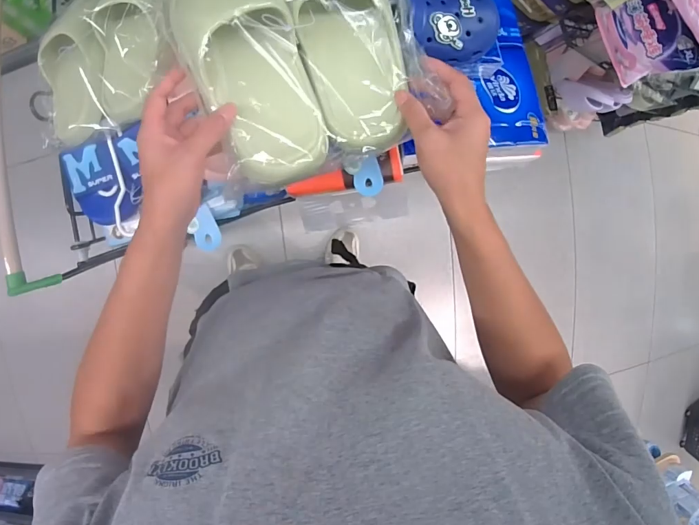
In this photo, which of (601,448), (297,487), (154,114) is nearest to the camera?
(297,487)

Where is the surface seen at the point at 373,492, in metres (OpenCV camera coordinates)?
(0.016, 0.120, 0.201)

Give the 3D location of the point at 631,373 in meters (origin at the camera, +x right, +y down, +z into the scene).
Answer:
(1.445, 0.493, 1.745)

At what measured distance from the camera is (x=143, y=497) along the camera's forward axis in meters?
0.196

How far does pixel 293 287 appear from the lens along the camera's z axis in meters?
0.423

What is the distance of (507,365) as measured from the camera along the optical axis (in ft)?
1.239

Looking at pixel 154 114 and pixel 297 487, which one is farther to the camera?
pixel 154 114

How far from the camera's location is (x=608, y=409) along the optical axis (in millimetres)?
271

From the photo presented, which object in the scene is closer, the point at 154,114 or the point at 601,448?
the point at 601,448

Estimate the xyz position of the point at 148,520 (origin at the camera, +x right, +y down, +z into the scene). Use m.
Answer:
(-0.105, 0.139, 0.180)

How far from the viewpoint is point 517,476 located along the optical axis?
205mm

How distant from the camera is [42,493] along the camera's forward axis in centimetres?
22.7

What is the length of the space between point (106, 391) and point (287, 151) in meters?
0.261

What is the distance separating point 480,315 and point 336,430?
0.205 metres

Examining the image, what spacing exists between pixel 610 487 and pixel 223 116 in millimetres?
389

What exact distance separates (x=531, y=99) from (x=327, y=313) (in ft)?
1.466

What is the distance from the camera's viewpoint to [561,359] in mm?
381

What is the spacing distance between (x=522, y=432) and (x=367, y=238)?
1.260 metres

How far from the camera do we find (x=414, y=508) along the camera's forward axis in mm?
192

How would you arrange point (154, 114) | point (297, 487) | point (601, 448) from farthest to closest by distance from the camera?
1. point (154, 114)
2. point (601, 448)
3. point (297, 487)

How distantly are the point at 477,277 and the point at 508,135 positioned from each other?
0.910ft

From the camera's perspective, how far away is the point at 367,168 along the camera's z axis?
0.551 m
